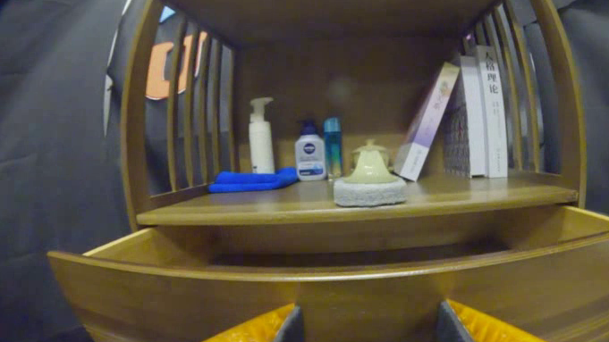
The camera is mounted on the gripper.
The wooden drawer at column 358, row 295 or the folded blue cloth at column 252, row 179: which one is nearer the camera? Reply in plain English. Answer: Measured from the camera, the closer of the wooden drawer at column 358, row 295 and the folded blue cloth at column 252, row 179 is the wooden drawer.
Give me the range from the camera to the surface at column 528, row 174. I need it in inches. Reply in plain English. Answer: The camera is separated from the surface at column 528, row 174 by 13.6 inches.
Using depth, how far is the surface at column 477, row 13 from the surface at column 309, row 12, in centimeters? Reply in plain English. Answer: Taking depth into account, the surface at column 477, row 13 and the surface at column 309, row 12 are 32.9 centimeters apart.
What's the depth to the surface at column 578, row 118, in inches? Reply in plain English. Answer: The distance between the lens and the surface at column 578, row 118 is 8.6 inches.
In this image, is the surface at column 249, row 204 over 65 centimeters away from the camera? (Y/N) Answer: N
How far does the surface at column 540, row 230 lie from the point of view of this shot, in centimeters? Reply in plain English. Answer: Measured from the camera, the surface at column 540, row 230 is 27.2 centimeters away.
